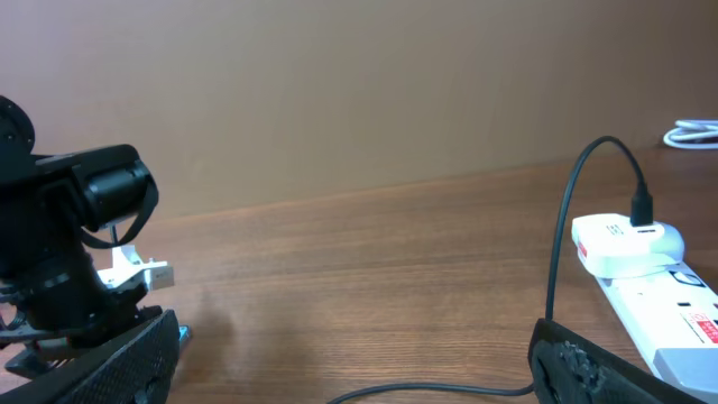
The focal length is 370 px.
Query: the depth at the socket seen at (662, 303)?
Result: about 26.7 centimetres
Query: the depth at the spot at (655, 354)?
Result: about 24.1 centimetres
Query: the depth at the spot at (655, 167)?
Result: about 48.5 centimetres
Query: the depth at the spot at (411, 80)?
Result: about 56.0 centimetres
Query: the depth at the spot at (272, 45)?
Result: about 56.8 centimetres
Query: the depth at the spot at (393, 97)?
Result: about 57.6 centimetres
